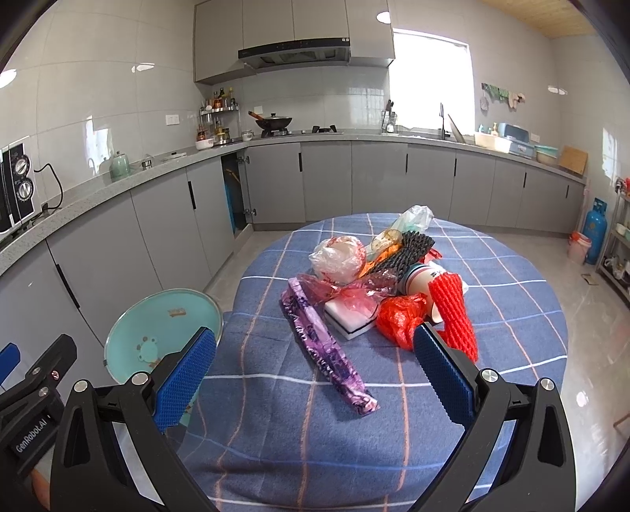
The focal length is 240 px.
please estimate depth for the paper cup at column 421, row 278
0.293 metres
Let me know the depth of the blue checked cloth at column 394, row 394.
0.203 metres
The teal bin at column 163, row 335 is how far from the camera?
0.410 metres
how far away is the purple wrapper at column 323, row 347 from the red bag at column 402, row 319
0.092 metres
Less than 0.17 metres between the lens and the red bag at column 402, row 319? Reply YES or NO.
NO
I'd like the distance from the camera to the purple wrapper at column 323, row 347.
0.258 metres
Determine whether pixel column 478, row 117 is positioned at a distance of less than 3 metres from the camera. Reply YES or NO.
YES
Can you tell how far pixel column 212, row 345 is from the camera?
0.103 metres
